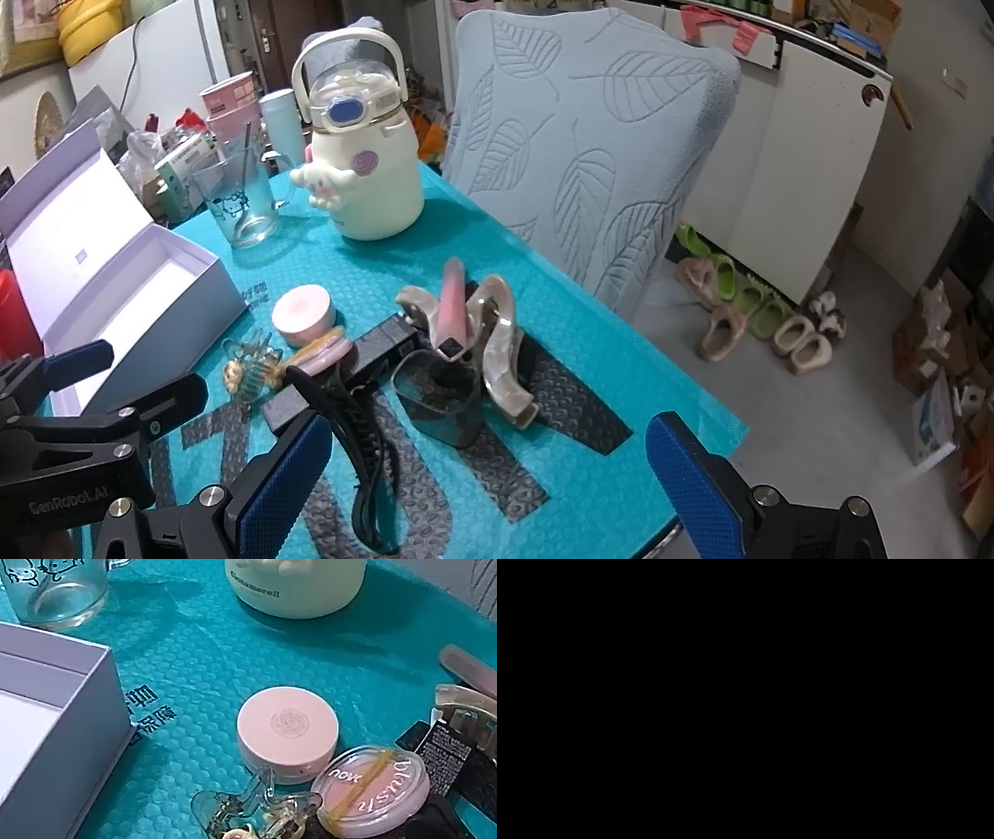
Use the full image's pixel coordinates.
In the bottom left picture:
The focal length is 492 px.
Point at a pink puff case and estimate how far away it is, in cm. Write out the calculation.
Pixel: (372, 795)
Edge pixels: (319, 807), (427, 771)
Size in the image = sqrt((427 - 319)^2 + (807 - 771)^2) = 114 px
Physical size ≈ 5.0 cm
Depth = focal length * physical size / size in the image = 492 * 5.0 / 114 = 21.6 cm
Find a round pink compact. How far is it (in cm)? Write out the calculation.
Pixel: (289, 735)
Edge pixels: (236, 735), (339, 735)
Size in the image = 339 - 236 = 103 px
Physical size ≈ 5.0 cm
Depth = focal length * physical size / size in the image = 492 * 5.0 / 103 = 23.9 cm
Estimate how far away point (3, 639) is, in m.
0.245
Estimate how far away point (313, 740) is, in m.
0.235
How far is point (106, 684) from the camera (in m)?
0.223
